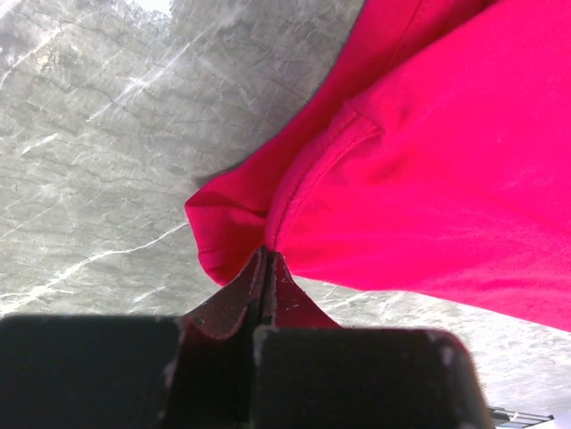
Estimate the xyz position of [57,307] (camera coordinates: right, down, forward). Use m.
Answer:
(-0.145, 0.058, 0.221)

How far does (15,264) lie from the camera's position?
186 millimetres

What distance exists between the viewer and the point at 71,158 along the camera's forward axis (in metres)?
0.14

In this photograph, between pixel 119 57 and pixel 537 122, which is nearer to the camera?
pixel 119 57

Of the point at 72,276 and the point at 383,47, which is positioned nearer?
the point at 383,47

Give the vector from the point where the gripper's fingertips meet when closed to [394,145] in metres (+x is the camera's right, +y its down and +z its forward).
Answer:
(0.054, -0.049, 0.004)

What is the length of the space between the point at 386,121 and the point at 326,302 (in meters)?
0.15

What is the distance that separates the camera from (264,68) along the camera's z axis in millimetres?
125

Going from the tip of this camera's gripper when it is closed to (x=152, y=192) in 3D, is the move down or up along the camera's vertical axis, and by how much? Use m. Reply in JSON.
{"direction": "up", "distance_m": 0.029}

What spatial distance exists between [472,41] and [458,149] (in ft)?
0.17

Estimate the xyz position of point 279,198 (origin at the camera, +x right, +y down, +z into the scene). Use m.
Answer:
(-0.002, -0.008, 0.164)

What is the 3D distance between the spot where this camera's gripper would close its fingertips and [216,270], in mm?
55

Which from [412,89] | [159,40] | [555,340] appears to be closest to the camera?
[159,40]

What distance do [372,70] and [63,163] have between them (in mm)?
129

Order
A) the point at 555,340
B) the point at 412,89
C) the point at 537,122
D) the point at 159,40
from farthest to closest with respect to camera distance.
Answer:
the point at 555,340
the point at 537,122
the point at 412,89
the point at 159,40

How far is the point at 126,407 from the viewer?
1.13 inches

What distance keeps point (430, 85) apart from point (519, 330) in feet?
1.05

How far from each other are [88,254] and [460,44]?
19.8 cm

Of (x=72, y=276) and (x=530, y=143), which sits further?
(x=72, y=276)

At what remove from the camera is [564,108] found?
0.15m

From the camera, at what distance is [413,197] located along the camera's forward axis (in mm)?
176

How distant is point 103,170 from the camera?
14.8 cm

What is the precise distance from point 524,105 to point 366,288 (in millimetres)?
137

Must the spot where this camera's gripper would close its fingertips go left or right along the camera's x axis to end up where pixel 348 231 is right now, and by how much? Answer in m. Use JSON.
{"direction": "right", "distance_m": 0.041}

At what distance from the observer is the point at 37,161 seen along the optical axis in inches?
5.56

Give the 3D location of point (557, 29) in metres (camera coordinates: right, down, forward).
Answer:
(0.096, -0.066, 0.122)

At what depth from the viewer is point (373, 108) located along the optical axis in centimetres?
13.7
